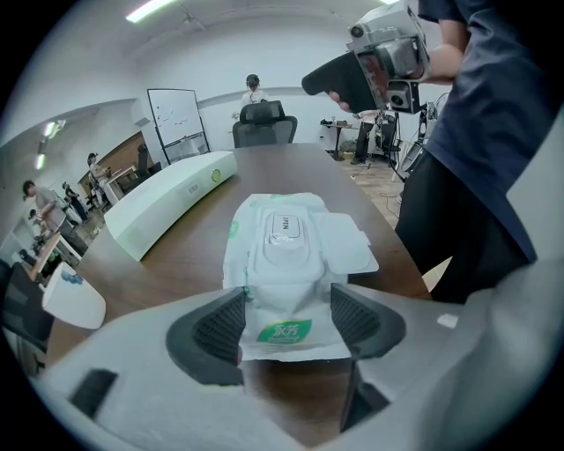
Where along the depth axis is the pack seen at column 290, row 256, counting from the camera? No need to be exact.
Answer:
116 mm.
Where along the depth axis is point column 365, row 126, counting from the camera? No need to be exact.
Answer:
2246 mm.
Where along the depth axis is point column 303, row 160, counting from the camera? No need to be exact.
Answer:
434 mm.
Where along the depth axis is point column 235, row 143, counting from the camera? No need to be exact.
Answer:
998 mm.
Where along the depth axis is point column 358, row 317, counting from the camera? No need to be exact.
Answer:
60 mm.
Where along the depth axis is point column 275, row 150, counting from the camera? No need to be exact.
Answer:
566 mm.
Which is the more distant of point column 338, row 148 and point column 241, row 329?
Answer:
Point column 338, row 148.
